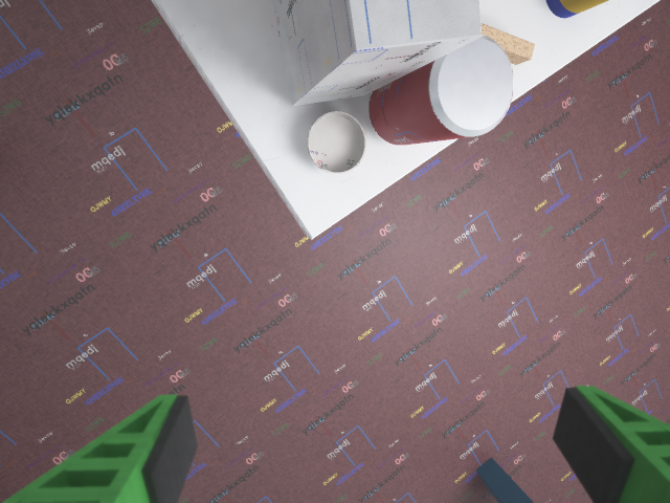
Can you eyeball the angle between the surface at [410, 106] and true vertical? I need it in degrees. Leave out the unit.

0

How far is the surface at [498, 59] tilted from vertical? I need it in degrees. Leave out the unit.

89

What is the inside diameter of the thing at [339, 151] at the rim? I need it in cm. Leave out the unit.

5.2

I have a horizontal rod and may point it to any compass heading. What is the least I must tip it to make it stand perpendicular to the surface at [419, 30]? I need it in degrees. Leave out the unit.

90

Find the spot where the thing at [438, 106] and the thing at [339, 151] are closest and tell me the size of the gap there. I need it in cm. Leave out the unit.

1.3

